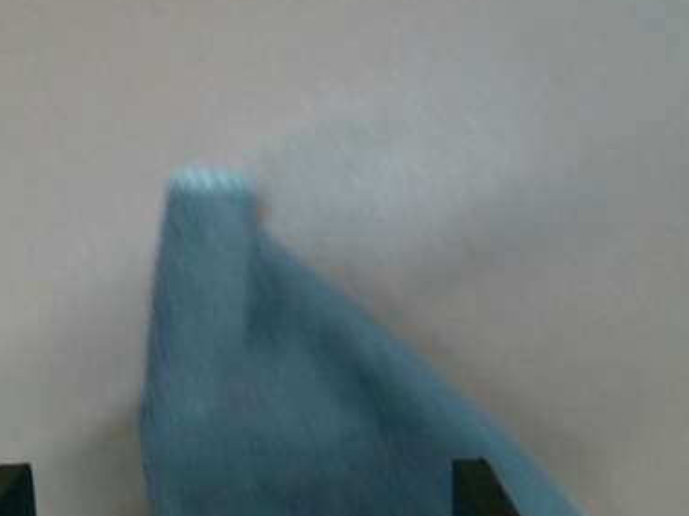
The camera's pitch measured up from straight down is 3°.
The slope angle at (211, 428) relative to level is 3°.
